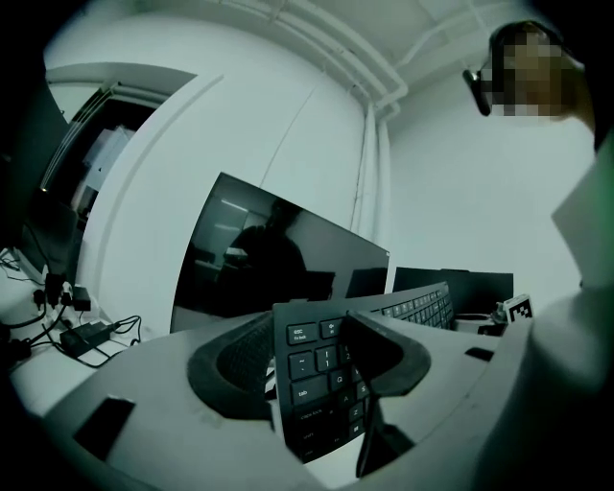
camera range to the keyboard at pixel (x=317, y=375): 7.4 cm
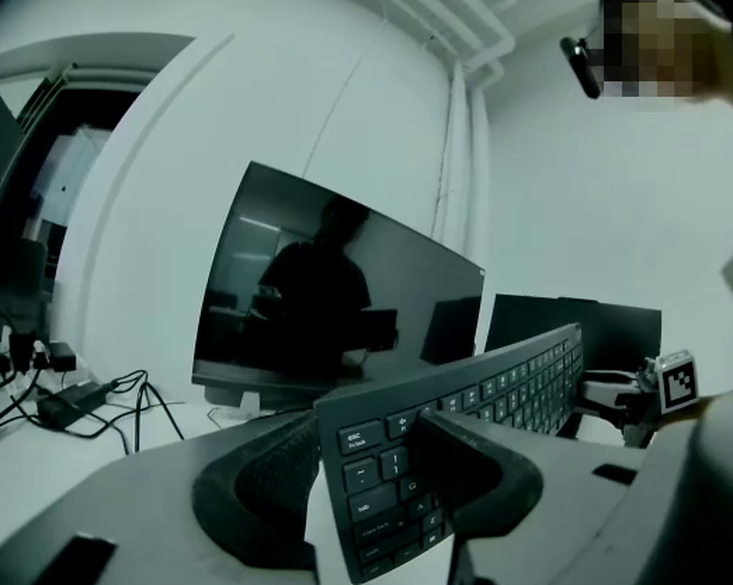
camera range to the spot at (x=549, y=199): 79.2 cm
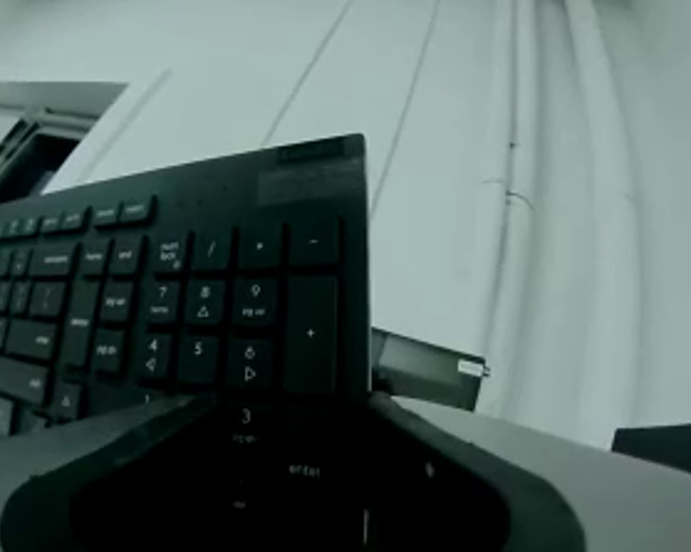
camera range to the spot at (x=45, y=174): 120.7 cm
